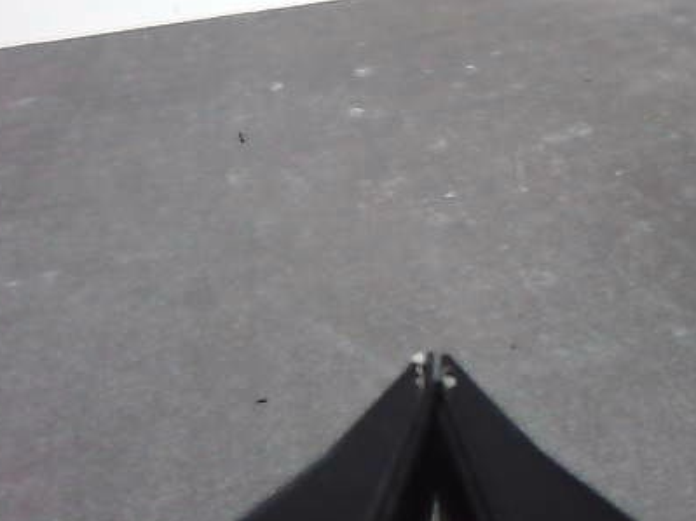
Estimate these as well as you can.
If I'm looking through this camera, how far away is the surface at (112, 492)? Give it in cm. Use a full sentence.
=> The image puts the surface at (112, 492) at a depth of 28.9cm.
Tell me the distance between the camera and the surface at (496, 295). Give it in cm. Use a full sentence.
=> Relative to the camera, the surface at (496, 295) sits at a depth of 34.7cm.
depth of the surface at (374, 335)
Give it in cm. Use a full sentence.
=> Looking through the camera, the surface at (374, 335) is about 33.8cm away.
Could you estimate how far the surface at (580, 467) is from the camera? Give it in cm. Use a full sentence.
=> The distance from the camera to the surface at (580, 467) comes out to 26.5cm.
